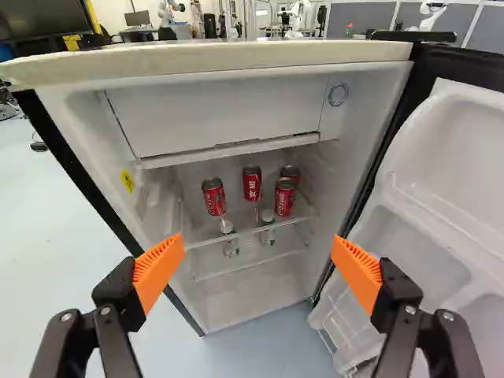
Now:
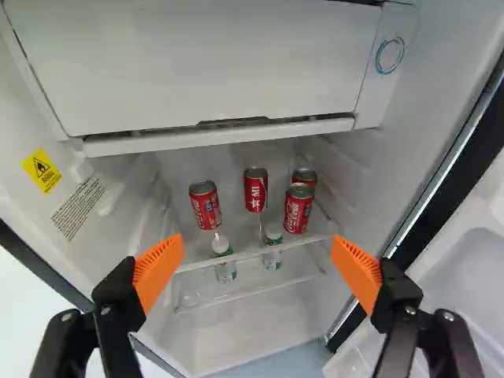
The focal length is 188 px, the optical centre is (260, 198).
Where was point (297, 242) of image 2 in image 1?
[285, 222]
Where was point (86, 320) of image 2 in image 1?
on the gripper
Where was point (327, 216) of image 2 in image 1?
[308, 203]
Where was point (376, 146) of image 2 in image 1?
[336, 152]
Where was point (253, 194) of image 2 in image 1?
[251, 187]
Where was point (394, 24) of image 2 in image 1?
[338, 76]
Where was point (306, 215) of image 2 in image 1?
[291, 201]
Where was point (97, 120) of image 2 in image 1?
[154, 148]
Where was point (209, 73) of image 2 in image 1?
[222, 117]
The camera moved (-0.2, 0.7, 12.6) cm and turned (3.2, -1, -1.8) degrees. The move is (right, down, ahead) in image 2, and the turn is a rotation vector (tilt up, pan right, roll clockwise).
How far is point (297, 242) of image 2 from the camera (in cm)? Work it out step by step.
Match in image 1: (285, 222)
Lens distortion: small
With the camera's turn undone = (285, 222) rotated by (-3.2, 1, 1.8) degrees = (288, 234)
Disparity in x = 288 − 297 = -9 px, too small to triangulate
Estimated depth ≈ 40.0 cm
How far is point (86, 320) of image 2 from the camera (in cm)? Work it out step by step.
Match in image 1: it moves with the camera, so can't triangulate
Estimated depth ≈ 9.9 cm
